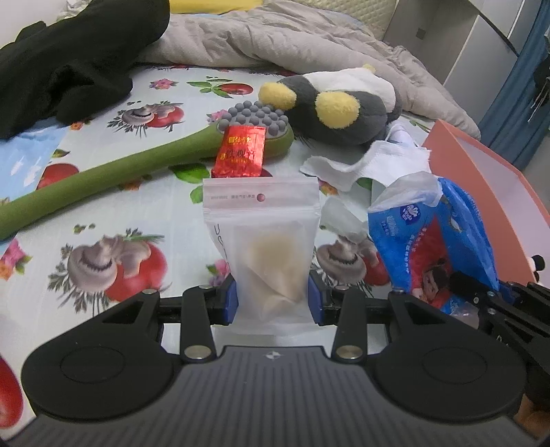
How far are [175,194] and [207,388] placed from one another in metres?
0.254

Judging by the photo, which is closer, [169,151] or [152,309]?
[152,309]

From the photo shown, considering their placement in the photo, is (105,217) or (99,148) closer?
(105,217)

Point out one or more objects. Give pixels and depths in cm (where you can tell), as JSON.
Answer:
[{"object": "white cloth", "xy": [364, 162], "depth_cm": 31.6}, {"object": "green massage stick", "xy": [120, 172], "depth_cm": 24.7}, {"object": "red packet", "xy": [241, 151], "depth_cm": 28.5}, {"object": "flowered bed sheet", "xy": [103, 220], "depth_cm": 22.5}, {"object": "black garment", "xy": [68, 58]}, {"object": "frosted zip pouch", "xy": [265, 241], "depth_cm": 15.1}]

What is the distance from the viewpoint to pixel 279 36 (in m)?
0.521

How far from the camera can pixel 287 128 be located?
1.115ft

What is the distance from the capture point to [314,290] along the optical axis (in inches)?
4.69

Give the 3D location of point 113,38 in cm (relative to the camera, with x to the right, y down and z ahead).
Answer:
(-28.0, -31.0, 30.1)

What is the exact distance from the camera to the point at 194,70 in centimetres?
49.8

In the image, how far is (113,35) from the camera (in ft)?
0.978

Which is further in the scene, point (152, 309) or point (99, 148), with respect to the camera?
point (99, 148)

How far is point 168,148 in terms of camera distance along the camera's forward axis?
279 mm

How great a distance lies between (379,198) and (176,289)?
0.180m

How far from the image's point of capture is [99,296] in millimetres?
177

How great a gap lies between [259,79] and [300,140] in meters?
0.234

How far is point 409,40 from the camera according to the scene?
5.145 ft

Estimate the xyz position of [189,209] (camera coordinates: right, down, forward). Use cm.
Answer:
(-9.0, -0.7, 26.5)

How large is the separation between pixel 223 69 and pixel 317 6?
56.96 inches
